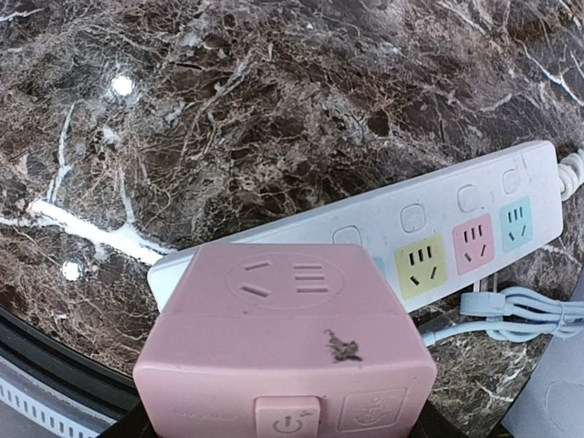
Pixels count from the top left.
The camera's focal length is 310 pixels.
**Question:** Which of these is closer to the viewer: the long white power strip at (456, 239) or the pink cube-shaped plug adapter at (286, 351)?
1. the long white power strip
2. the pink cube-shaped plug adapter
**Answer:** 2

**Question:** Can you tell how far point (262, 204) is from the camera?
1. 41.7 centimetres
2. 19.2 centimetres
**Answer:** 2

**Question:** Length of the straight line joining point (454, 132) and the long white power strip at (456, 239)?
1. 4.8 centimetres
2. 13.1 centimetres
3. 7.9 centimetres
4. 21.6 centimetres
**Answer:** 3

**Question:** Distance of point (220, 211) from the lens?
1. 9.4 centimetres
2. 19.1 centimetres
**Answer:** 2

